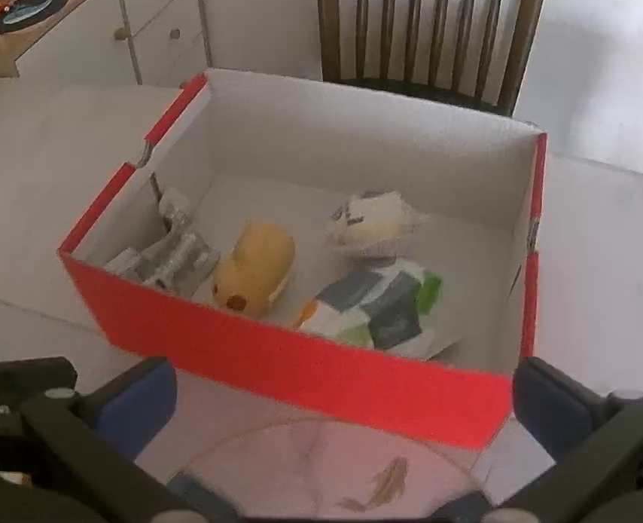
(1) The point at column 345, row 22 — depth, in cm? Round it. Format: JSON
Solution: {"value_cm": 110}
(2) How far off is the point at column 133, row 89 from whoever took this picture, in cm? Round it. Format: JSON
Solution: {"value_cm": 61}
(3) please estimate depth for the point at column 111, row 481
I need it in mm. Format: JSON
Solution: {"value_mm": 66}
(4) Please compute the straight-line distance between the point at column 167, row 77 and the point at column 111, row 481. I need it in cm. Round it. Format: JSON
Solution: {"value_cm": 115}
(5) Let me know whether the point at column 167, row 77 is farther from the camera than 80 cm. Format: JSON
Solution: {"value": true}
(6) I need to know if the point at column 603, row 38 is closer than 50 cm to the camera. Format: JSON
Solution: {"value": false}
